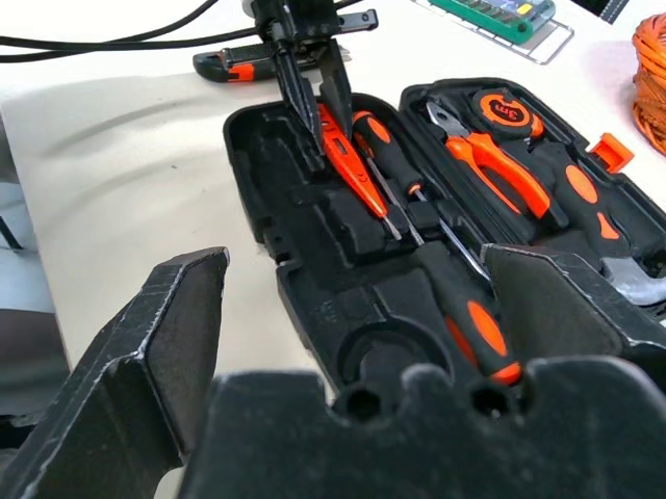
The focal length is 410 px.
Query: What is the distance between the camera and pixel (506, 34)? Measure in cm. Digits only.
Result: 50.1
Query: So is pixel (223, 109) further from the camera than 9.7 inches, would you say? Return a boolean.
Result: true
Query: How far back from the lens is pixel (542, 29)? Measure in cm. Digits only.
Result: 55.1
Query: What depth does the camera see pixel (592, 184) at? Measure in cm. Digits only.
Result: 30.6
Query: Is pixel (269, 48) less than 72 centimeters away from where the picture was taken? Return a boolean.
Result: true
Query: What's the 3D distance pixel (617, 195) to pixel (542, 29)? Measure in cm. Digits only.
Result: 36.3
